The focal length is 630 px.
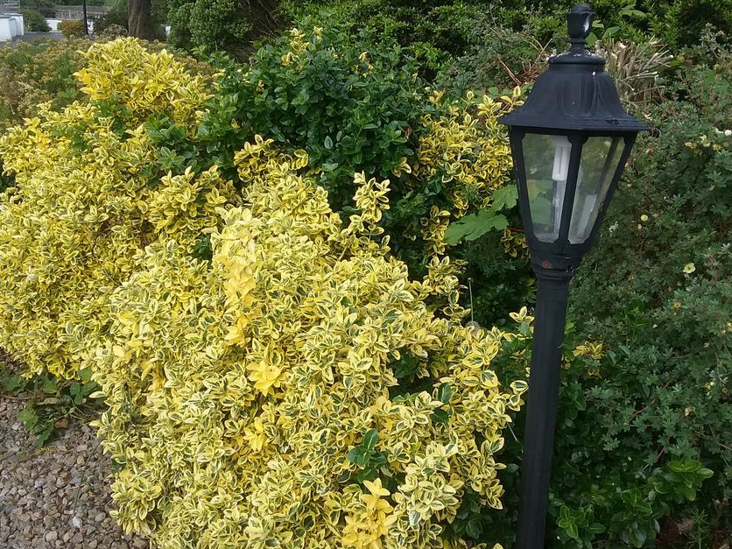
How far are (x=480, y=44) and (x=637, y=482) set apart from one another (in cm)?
377

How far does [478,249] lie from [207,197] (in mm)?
1384

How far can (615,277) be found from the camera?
109 inches

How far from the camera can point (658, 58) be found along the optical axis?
4.09 metres

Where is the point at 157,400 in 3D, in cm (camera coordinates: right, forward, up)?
(-78, 233, -47)

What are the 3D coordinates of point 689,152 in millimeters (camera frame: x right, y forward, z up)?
(1317, 2610, 496)

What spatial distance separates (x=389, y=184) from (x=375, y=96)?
429mm

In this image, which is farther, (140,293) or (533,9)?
(533,9)

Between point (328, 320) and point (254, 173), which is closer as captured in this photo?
point (328, 320)

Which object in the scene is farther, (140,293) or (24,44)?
(24,44)

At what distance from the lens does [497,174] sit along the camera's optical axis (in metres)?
3.33

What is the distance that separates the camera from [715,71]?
3.49 metres

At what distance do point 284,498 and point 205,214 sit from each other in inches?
65.4

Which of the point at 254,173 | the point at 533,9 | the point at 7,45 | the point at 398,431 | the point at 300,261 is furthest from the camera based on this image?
the point at 7,45

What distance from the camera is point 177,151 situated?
131 inches

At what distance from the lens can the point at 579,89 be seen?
1.63m

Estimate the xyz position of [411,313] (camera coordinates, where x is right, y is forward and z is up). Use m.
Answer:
(0.16, 2.25, -0.14)

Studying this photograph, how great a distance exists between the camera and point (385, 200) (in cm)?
285

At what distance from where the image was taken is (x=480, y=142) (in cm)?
332

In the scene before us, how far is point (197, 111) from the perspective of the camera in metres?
3.39

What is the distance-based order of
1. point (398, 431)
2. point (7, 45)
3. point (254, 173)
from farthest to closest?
1. point (7, 45)
2. point (254, 173)
3. point (398, 431)

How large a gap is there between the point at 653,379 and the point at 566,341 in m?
0.33

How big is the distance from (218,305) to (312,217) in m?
0.56
